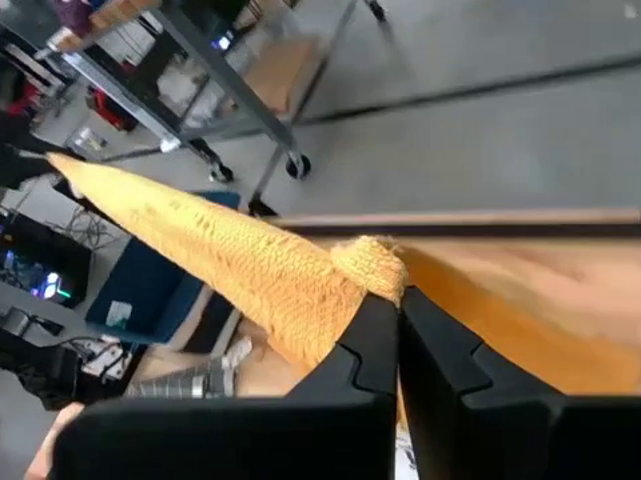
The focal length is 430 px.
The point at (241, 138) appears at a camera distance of 2.63 m.
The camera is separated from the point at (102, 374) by 0.86 m.
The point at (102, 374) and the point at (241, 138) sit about 1.98 m from each other.
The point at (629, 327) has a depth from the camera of 0.42 m.
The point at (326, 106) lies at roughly 2.32 m from the camera.
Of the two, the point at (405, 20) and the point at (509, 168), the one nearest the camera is the point at (509, 168).
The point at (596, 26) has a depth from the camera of 1.56 m.
